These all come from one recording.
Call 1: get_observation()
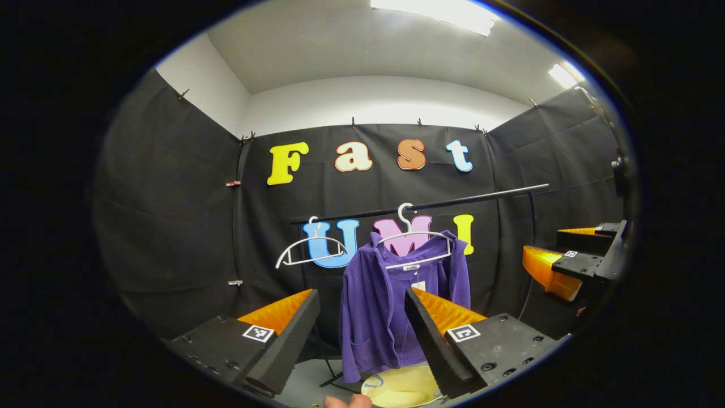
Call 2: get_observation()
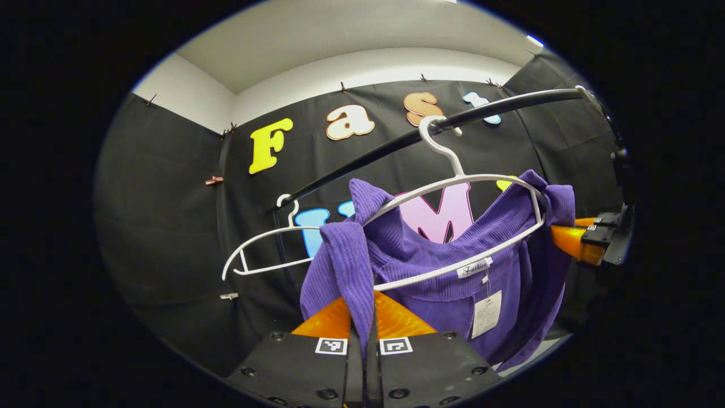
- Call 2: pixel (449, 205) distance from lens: 25.9 inches.
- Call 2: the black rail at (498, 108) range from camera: 4.8 inches.
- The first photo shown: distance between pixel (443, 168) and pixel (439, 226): 17.5 inches.
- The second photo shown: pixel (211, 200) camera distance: 29.2 inches.
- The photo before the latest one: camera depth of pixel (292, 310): 4.2 inches.
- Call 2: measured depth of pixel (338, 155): 30.3 inches.
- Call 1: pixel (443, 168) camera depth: 44.3 inches.
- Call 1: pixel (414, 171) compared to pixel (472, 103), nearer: Pixel (414, 171).
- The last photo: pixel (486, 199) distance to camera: 25.6 inches.
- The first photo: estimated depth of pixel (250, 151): 42.8 inches.
